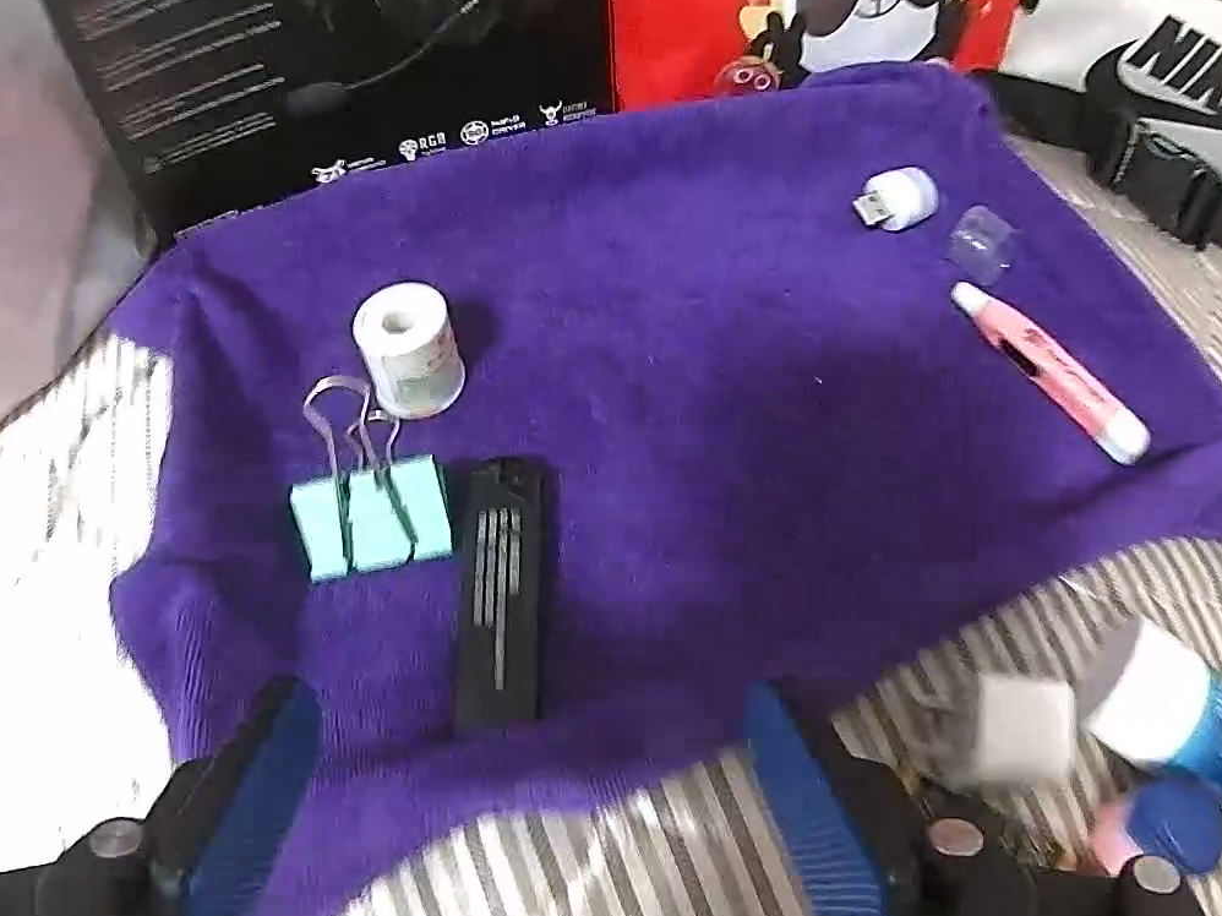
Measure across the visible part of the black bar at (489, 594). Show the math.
Actual size ~ 2.1 cm
Endpoints: (460, 594), (541, 594)
Apparent size = 541 - 460 = 81 px
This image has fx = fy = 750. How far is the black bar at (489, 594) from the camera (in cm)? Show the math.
Distance = focal length * actual size / apparent size = 750 * 2.1 / 81 = 19.4 cm
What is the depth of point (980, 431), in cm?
21.5
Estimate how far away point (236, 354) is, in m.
0.236
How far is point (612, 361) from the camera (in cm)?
24.0
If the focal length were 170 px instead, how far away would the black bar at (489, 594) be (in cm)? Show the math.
Distance = focal length * actual size / apparent size = 170 * 2.1 / 81 = 4.4 cm
